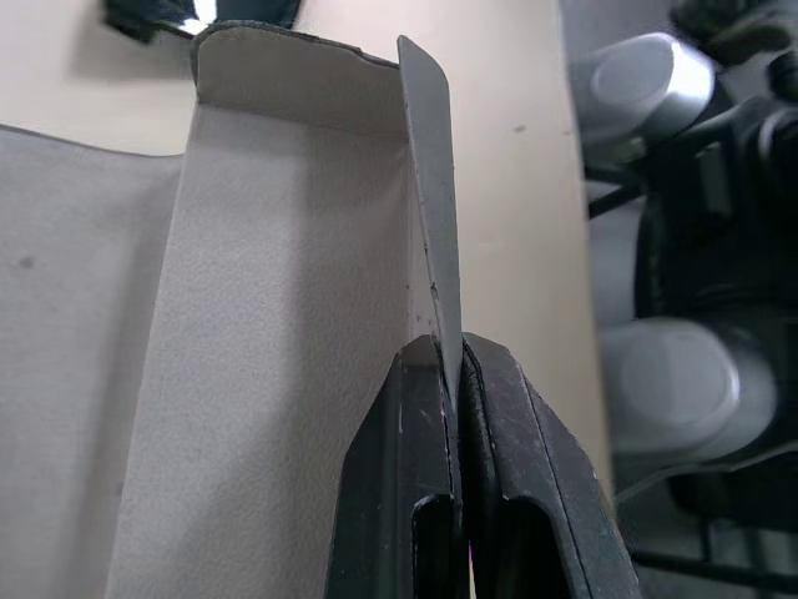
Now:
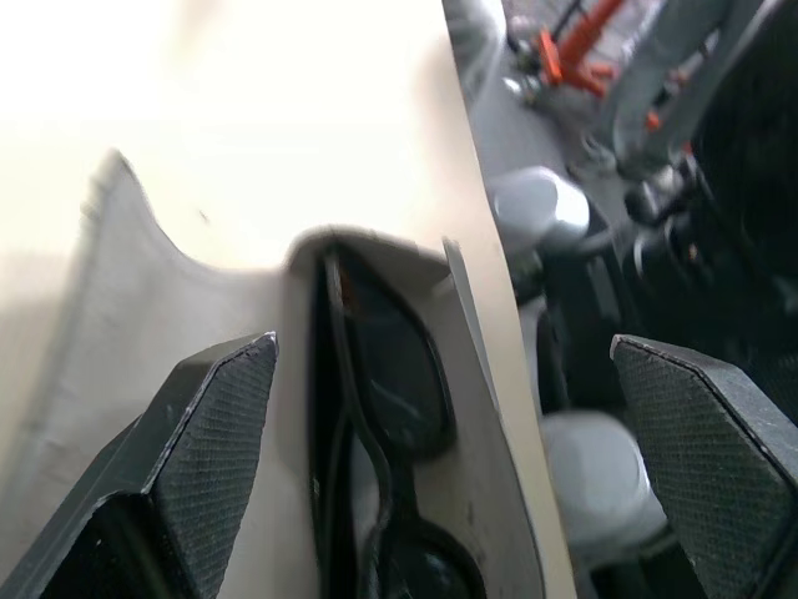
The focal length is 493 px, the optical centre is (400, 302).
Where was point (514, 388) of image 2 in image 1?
[569, 292]
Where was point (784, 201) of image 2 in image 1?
out of view
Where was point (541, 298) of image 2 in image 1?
[643, 193]
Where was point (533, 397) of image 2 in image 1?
[594, 304]
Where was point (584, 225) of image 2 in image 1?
[702, 100]
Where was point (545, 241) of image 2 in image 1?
[650, 121]
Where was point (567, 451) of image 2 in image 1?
[648, 360]
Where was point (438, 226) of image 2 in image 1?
[498, 103]
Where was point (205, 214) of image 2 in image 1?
hidden
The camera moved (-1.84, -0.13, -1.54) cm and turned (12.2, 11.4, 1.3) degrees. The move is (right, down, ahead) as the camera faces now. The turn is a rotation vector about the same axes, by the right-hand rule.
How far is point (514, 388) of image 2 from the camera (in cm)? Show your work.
Match in image 1: (569, 292)
Lens distortion: small
Without the rotation = (569, 292) rotated by (-12.2, -11.4, -1.3) degrees = (468, 394)
Parallax in x = 468 - 514 = -46 px
Pixels from centre = 468 - 400 = 68 px
Depth = (focal length · move right - pixels from centre · move ahead) / parallax = (493 · (-1.84) - 68 · (-1.54)) / (-46) = (-907.12 - (-104.72)) / (-46) = -802.4 / (-46) = 17.4 cm
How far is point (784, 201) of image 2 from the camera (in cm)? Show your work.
Match in image 1: out of view, so can't triangulate
Depth ≈ 22.7 cm
